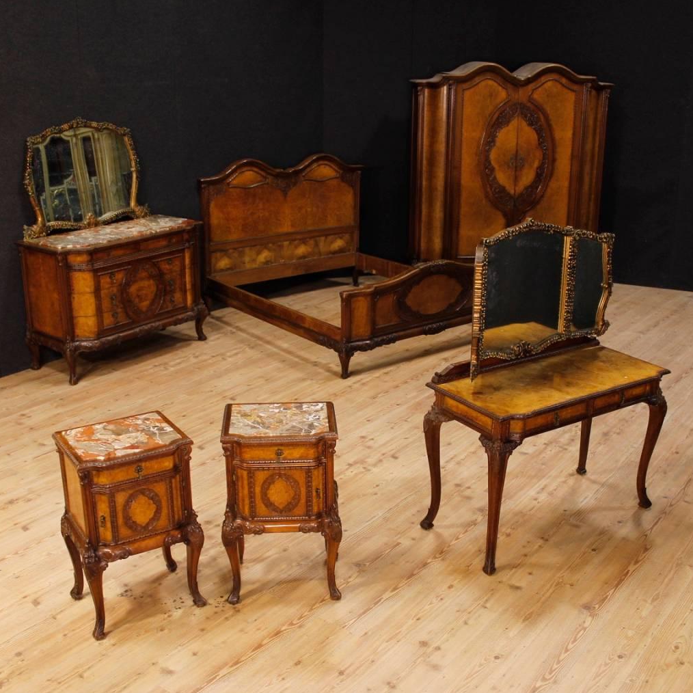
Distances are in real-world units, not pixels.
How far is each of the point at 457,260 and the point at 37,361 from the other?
327 centimetres

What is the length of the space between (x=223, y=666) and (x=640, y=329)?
4.82m

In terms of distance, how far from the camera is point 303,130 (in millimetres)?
8006

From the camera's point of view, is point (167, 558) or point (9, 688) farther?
point (167, 558)

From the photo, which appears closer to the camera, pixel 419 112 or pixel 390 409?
pixel 390 409

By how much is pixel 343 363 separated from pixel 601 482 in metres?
1.96

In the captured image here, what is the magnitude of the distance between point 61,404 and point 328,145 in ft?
12.4

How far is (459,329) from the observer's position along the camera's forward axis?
23.1ft

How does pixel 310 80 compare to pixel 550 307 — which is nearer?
pixel 550 307

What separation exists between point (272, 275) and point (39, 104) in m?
2.32

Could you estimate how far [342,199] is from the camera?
7933mm

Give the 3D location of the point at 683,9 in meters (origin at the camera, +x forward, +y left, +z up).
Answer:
(7.70, -2.77, 2.77)

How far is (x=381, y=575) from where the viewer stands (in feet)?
12.5

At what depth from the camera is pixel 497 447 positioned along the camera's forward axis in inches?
143

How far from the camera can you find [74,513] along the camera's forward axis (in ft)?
11.3

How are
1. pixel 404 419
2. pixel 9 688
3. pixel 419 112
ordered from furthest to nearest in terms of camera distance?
pixel 419 112
pixel 404 419
pixel 9 688

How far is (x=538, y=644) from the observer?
3357 millimetres

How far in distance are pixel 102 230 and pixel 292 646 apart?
3.60m

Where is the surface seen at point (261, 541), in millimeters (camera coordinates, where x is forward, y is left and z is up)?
(4059, 369, -846)

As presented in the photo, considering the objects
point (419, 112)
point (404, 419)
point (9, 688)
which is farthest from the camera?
point (419, 112)

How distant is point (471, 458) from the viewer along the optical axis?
4.84m

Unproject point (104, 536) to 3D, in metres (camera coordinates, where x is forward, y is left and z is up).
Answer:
(3.33, 0.86, -0.68)

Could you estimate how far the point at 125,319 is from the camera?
606 centimetres
